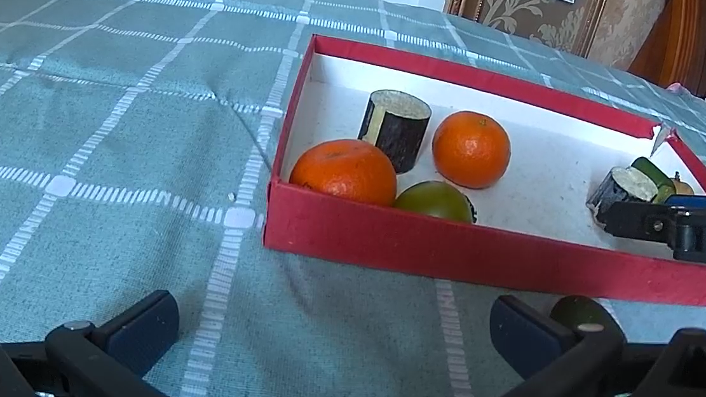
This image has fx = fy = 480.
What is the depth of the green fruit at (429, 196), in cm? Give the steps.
Physical size ≈ 3.0 cm
Opposite edges: (404, 191), (473, 206)
Size in pixels = √((473 − 404)² + (206 − 191)²) = 71 px
Distance from the camera = focal length × physical size ÷ size in pixels = 480 × 3.0 ÷ 71 = 20.3 cm
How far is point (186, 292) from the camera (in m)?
0.163
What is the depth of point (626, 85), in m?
0.573
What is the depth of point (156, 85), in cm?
28.8
